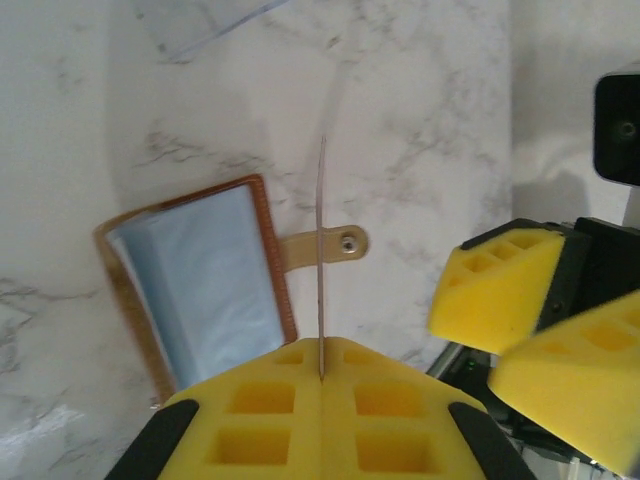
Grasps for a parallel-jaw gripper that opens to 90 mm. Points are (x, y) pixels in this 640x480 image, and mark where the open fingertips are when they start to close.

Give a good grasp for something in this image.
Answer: [[286, 257], [333, 206]]

